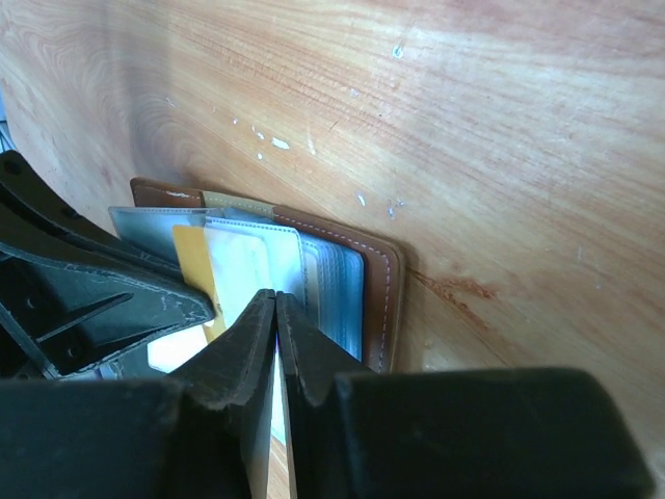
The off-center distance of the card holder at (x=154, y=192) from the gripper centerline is 56 mm left.
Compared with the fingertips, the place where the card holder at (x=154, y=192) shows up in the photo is higher.
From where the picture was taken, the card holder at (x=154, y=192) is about 213 mm away.
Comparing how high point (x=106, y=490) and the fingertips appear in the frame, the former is lower.
